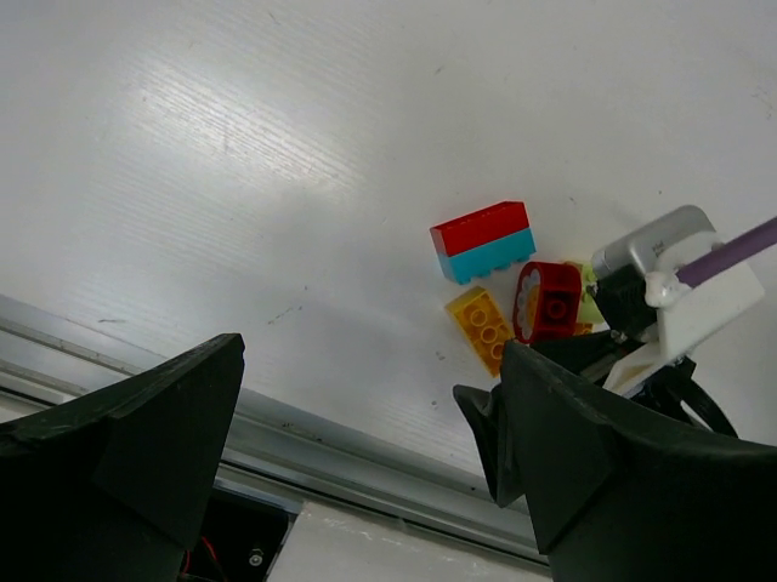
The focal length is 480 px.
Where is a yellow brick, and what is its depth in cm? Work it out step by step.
Location: (476, 314)
Endpoints: (468, 342), (503, 318)
Size in the image = √((503 - 468)² + (342 - 318)²) = 42 px
Actual size ≈ 3.3 cm
Distance from the camera = focal length · actual size / size in the image = 480 · 3.3 / 42 = 37.7 cm
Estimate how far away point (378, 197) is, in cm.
34.8
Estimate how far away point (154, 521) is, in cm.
9.6
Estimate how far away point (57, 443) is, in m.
0.068
